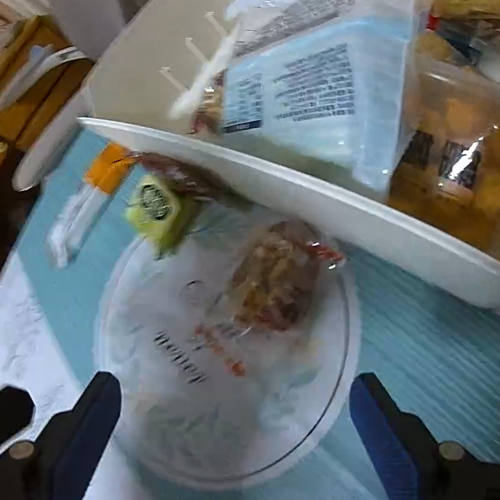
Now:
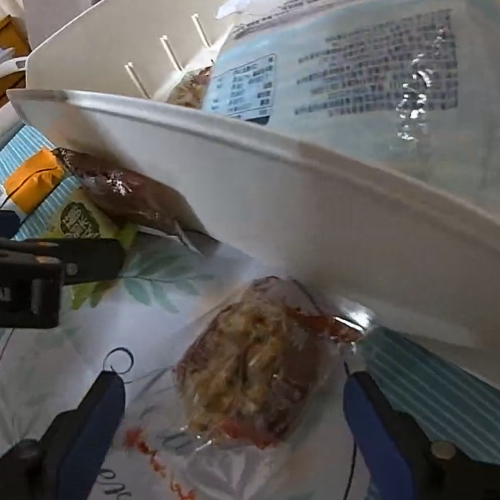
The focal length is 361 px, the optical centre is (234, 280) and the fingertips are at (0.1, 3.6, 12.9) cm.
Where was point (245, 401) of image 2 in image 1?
[267, 300]
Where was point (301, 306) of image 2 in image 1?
[305, 238]
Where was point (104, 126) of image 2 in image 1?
[158, 142]
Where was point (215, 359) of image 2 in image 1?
[248, 276]
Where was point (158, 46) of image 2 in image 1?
[185, 47]
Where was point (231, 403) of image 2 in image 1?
[259, 302]
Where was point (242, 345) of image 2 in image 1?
[264, 266]
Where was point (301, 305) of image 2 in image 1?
[305, 238]
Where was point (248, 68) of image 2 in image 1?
[246, 82]
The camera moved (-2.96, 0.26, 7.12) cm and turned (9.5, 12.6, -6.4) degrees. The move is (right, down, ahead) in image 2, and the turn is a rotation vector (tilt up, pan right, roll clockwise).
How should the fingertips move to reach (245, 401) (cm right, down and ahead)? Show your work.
Same point in image 1: (267, 300)
Lens distortion: small
With the camera's turn undone = (267, 300) rotated by (-9.5, -12.6, 6.4) degrees = (181, 361)
Parallax in x = 181 - 245 = -64 px
Pixels from centre = 181 - 234 = -53 px
Depth = (focal length · move right - pixels from centre · move ahead) / parallax = (361 · (-2.96) - (-53) · 7.12) / (-64) = (-1068.56 - (-377.36)) / (-64) = -691.2 / (-64) = 10.8 cm
Right of the camera ≈ 0.4 cm
Down from the camera ≈ 3.8 cm
From the fingertips = (right, down, depth) - fingertips = (0.4, 3.8, 10.8) - (0.1, 3.6, 12.9) = (0.3, 0.2, -2.1) cm
Would closing now pinch that exact spot? yes
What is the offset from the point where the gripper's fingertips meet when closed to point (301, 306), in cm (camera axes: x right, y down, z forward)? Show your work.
Same point in image 1: (305, 238)
Lens distortion: small
With the camera's turn undone = (305, 238) rotated by (-9.5, -12.6, 6.4) degrees = (225, 302)
Parallax in x = 225 - 301 = -76 px
Pixels from centre = 225 - 234 = -9 px
Depth = (focal length · move right - pixels from centre · move ahead) / parallax = (361 · (-2.96) - (-9) · 7.12) / (-76) = (-1068.56 - (-64.08)) / (-76) = -1004.48 / (-76) = 13.2 cm
Right of the camera = (x - centre x) · depth / focal length = (301 - 234) · 13.2 / 361 = 2.4 cm
Down from the camera = (y - centre y) · depth / focal length = (306 - 280) · 13.2 / 361 = 1.0 cm
From the fingertips = (right, down, depth) - fingertips = (2.4, 1.0, 13.2) - (0.1, 3.6, 12.9) = (2.3, -2.6, 0.3) cm
Would closing now pinch that exact spot? no
